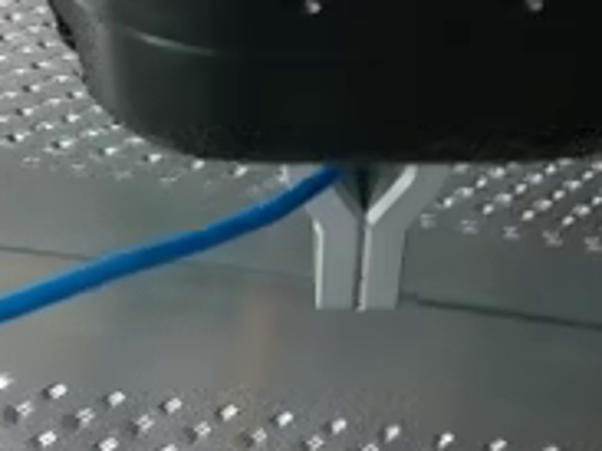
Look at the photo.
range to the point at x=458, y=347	400 millimetres
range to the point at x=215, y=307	388 millimetres
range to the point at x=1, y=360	347 millimetres
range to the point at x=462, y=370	391 millimetres
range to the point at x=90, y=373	351 millimetres
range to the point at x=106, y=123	463 millimetres
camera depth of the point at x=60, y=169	431 millimetres
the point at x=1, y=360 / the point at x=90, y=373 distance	31 millimetres
